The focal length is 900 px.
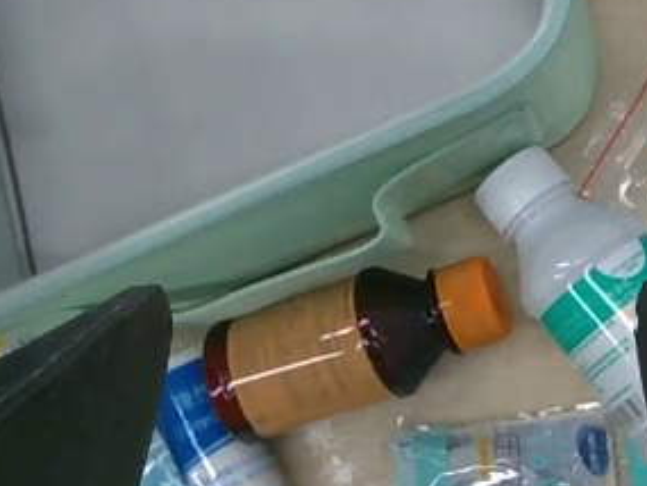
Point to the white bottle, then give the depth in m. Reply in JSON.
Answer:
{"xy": [570, 264], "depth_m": 0.259}

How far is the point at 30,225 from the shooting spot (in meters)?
0.382

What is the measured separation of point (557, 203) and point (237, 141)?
13.4cm

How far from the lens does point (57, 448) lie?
10.7 centimetres

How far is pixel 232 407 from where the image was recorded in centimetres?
30.0

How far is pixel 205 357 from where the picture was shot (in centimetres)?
30.6

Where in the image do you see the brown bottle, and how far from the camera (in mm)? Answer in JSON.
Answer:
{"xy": [343, 344], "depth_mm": 284}

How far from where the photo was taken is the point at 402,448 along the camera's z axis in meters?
0.308

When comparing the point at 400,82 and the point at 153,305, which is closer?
the point at 153,305

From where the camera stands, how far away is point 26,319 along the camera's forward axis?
30.3 centimetres

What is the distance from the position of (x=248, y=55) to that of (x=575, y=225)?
15.3 centimetres

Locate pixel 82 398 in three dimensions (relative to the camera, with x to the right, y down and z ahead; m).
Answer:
(-0.030, 0.019, 0.115)

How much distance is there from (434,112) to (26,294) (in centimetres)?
13.9

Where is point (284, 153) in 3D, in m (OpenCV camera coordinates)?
(-0.014, -0.034, 0.341)

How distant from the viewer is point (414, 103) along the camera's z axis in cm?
32.2

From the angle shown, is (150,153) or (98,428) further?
(150,153)

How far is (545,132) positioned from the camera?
0.285 metres

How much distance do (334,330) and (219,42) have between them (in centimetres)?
13.7

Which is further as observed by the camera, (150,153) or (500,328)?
(150,153)
